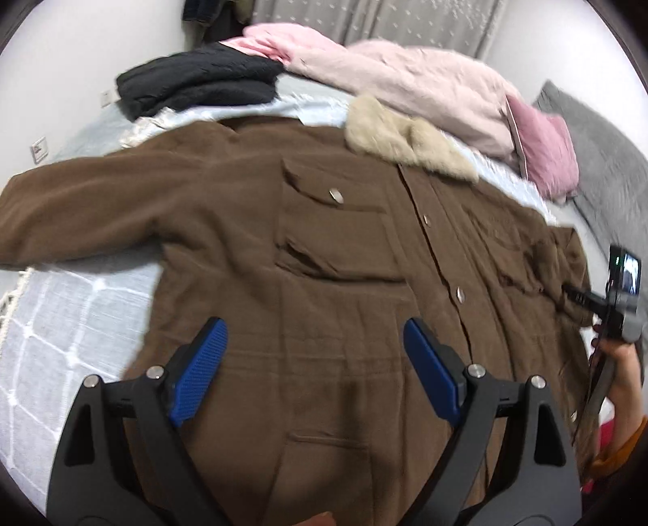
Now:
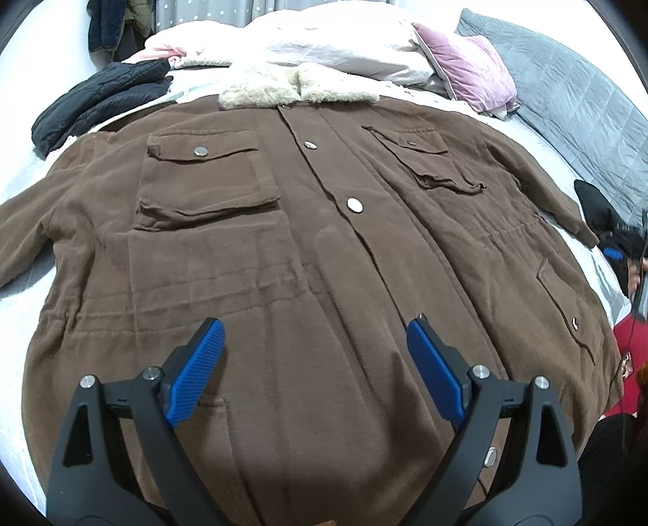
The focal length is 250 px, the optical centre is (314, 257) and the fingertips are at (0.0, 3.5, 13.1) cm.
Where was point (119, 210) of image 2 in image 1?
[260, 238]
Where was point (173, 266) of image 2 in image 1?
[326, 321]
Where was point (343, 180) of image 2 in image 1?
[452, 266]
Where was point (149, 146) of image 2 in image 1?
[288, 173]
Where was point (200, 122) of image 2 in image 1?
[332, 159]
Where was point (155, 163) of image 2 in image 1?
[293, 193]
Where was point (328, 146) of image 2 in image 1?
[439, 224]
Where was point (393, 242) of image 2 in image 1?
[481, 334]
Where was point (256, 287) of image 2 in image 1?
[398, 356]
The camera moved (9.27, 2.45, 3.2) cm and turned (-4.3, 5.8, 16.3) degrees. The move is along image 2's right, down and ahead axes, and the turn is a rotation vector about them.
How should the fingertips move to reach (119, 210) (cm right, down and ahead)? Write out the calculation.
In image 1: (260, 238)
Lens distortion: too large to triangulate
Depth ≈ 15.4 cm
Right of the camera ≈ -15.8 cm
Down from the camera ≈ -3.9 cm
From the fingertips = (right, down, depth) − fingertips = (-15.8, -3.9, 15.4) − (0.0, 3.5, 13.1) = (-15.8, -7.4, 2.3) cm
Between the fingers? no
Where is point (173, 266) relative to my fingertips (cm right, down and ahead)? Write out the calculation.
In image 1: (326, 321)
Lens distortion: too large to triangulate
Depth ≈ 14.1 cm
Right of the camera ≈ -9.0 cm
Down from the camera ≈ 0.6 cm
From the fingertips = (right, down, depth) − fingertips = (-9.0, 0.6, 14.1) − (0.0, 3.5, 13.1) = (-9.0, -2.9, 1.0) cm
Between the fingers? no
